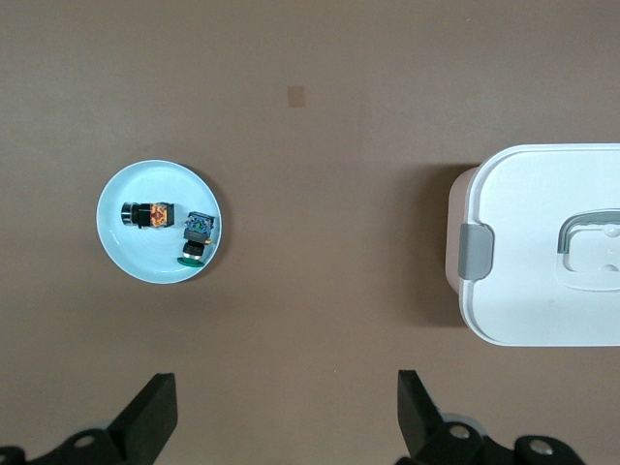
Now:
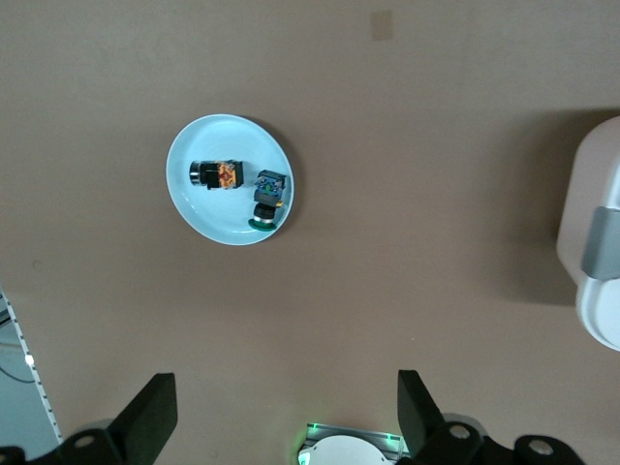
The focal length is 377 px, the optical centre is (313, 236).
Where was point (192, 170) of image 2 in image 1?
[124, 210]
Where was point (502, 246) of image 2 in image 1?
[404, 276]
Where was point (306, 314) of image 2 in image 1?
[232, 354]
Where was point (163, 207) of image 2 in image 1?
[89, 249]
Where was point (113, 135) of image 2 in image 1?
[43, 178]
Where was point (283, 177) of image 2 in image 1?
[212, 218]
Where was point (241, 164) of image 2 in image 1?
[173, 206]
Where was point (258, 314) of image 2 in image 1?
[182, 358]
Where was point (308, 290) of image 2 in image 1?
[234, 328]
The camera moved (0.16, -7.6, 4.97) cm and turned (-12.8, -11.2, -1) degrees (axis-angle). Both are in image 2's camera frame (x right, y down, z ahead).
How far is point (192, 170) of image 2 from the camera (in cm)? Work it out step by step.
In image 1: (124, 210)
Lens distortion: small
Corrected for the turn = (124, 210) rotated by (12.8, 11.2, 1) degrees = (205, 125)
Parallax in y = 125 − 170 = -45 px
Pixels from centre = 125 − 236 = -111 px
Depth = (focal length × move down − pixels from centre × move ahead) / parallax = (377 × (-7.6) − (-111) × 4.97) / (-45) = (-2865.2 − (-551.67)) / (-45) = -2313.53 / (-45) = 51.4 cm
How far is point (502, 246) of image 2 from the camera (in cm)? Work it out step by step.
In image 1: (404, 276)
Lens distortion: small
Corrected for the turn = (404, 276) rotated by (12.8, 11.2, 1) degrees = (487, 193)
Parallax in y = 193 − 246 = -53 px
Pixels from centre = 193 − 236 = -43 px
Depth = (focal length × move down − pixels from centre × move ahead) / parallax = (377 × (-7.6) − (-43) × 4.97) / (-53) = (-2865.2 − (-213.71)) / (-53) = -2651.49 / (-53) = 50.0 cm
